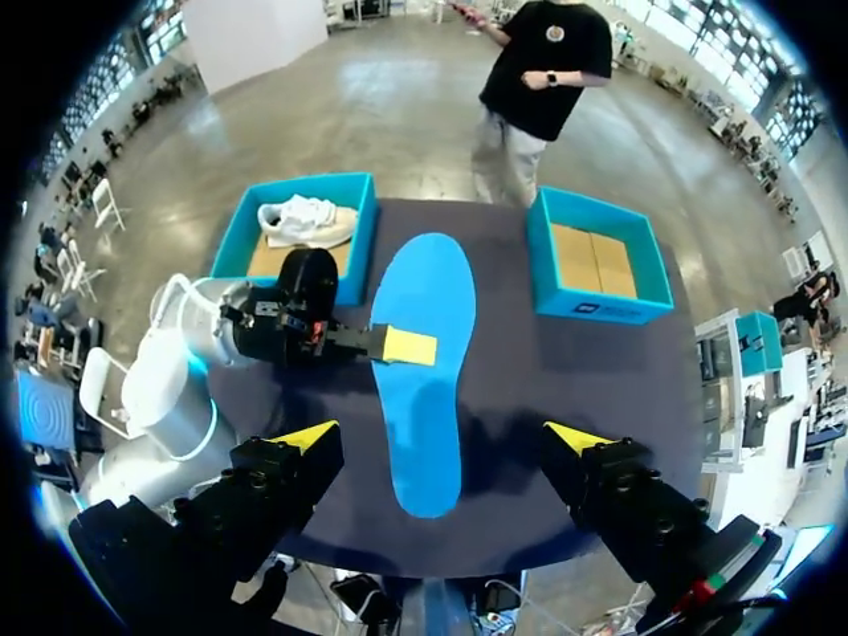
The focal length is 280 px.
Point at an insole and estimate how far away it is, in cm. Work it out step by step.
Location: (425, 297)
Endpoints: (375, 375), (459, 375)
Size in the image = 459 − 375 = 84 px
Actual size ≈ 6.6 cm
Depth = focal length × actual size ÷ size in the image = 280 × 6.6 ÷ 84 = 22.0 cm
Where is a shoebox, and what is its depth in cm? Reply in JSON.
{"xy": [596, 259], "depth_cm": 71.5}
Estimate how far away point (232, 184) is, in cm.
172.6
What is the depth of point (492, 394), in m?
0.590
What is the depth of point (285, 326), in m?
0.178
